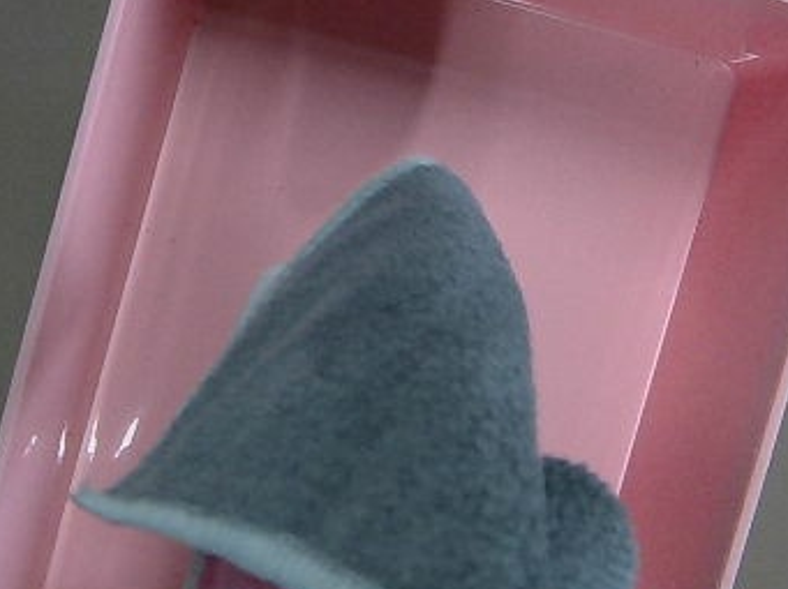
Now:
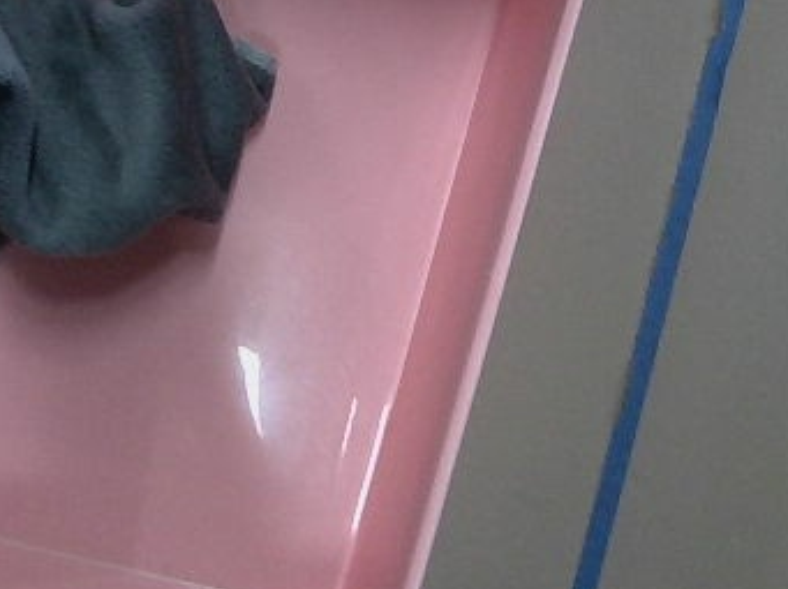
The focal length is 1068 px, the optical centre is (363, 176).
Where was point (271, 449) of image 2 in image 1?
out of view
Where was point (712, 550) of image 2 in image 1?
out of view
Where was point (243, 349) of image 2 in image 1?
hidden
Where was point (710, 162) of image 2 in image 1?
out of view
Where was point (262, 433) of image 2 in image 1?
hidden
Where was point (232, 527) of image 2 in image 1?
out of view
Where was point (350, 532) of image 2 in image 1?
out of view
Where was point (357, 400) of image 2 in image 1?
hidden
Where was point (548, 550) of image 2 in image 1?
out of view
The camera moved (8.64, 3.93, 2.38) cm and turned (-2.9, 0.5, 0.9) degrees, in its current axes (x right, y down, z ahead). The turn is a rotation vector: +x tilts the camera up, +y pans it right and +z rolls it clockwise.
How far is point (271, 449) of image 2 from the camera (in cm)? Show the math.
Same point in image 1: out of view, so can't triangulate
Estimated depth ~ 43.4 cm
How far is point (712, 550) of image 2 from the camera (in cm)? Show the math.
Same point in image 1: out of view, so can't triangulate
Estimated depth ~ 44.5 cm
